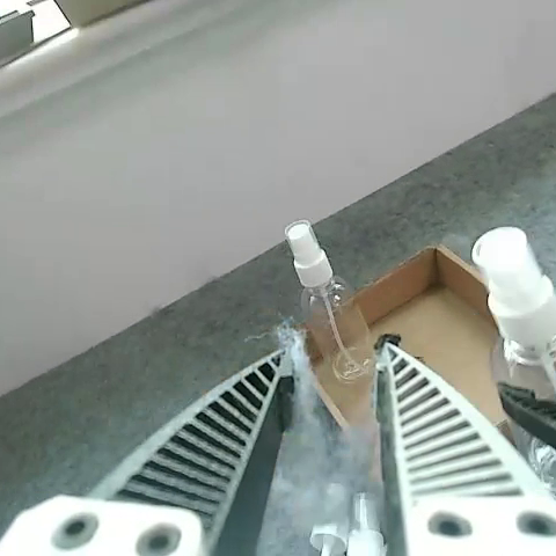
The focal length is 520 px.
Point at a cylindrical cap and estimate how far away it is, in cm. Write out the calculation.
Location: (311, 260)
Endpoints: (295, 221), (320, 285)
Size in pixels = √((320 - 295)² + (285 - 221)²) = 69 px
True size ≈ 4.5 cm
Distance from the camera = focal length × true size / size in pixels = 520 × 4.5 / 69 = 33.9 cm
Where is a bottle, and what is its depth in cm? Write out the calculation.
Location: (334, 319)
Endpoints: (305, 322), (357, 304)
Size in pixels = √((357 - 305)² + (322 - 304)²) = 55 px
True size ≈ 4.0 cm
Distance from the camera = focal length × true size / size in pixels = 520 × 4.0 / 55 = 37.8 cm
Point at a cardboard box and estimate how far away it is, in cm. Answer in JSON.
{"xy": [430, 301], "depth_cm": 45.0}
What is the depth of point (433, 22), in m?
0.505
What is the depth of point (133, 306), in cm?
54.0
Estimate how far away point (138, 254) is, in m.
0.510
